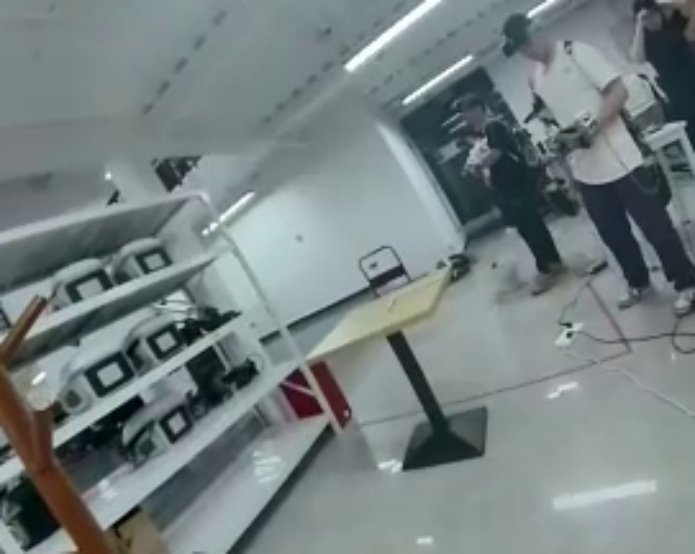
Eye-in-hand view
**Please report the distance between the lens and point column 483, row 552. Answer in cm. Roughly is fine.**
~115 centimeters

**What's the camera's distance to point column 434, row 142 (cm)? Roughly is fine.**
~636 centimeters

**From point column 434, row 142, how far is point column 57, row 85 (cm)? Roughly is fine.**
~539 centimeters

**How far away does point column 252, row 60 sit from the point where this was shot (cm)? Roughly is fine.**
~338 centimeters

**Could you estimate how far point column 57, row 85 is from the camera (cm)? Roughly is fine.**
~197 centimeters

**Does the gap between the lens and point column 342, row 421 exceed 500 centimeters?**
Nope

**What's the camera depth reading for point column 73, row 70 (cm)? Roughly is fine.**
~197 centimeters

